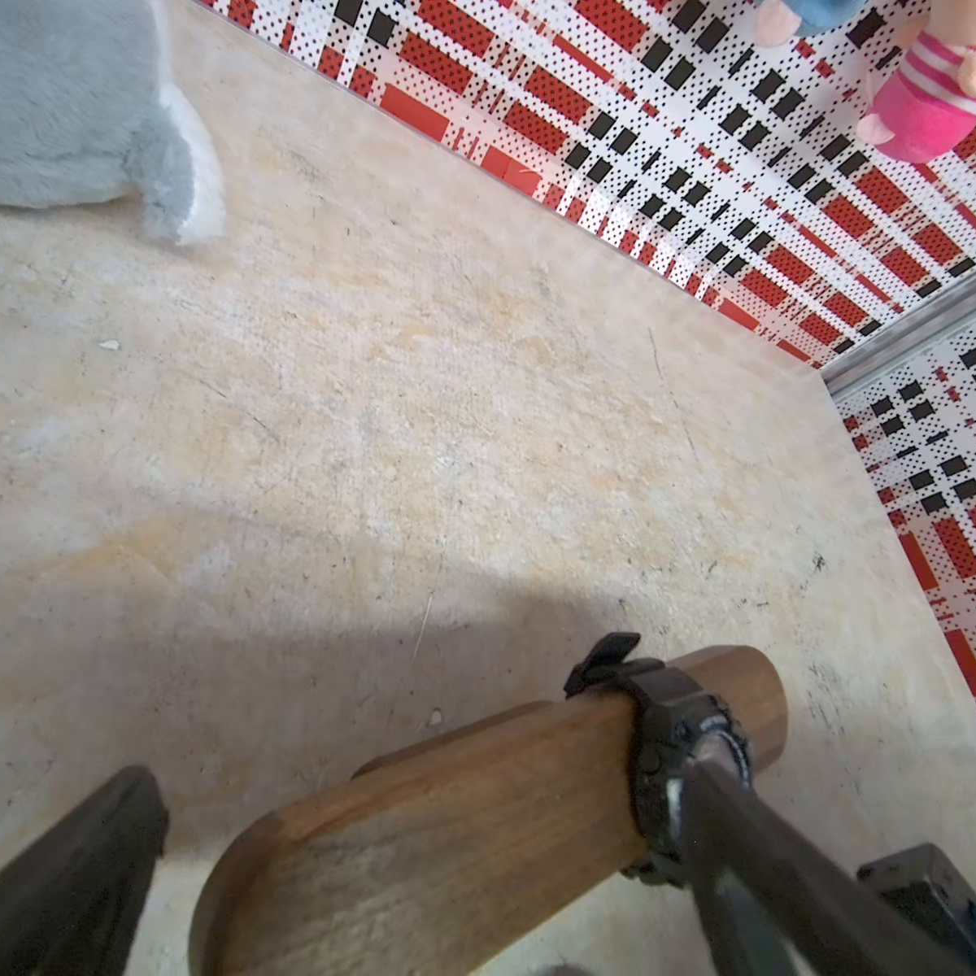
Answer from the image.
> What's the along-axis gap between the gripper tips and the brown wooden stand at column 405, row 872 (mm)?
19 millimeters
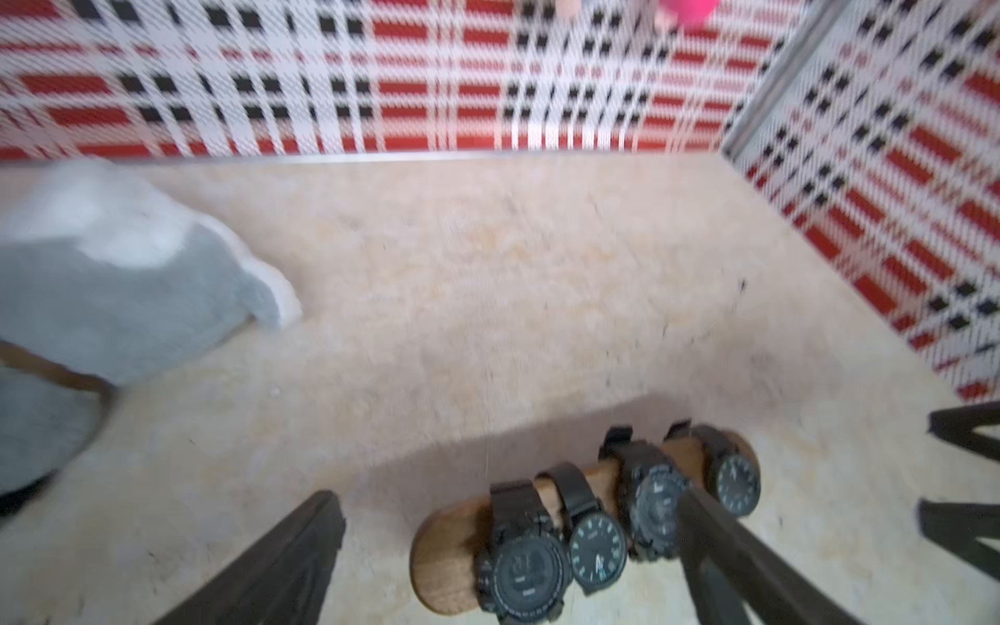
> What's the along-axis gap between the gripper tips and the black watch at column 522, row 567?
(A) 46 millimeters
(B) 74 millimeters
A
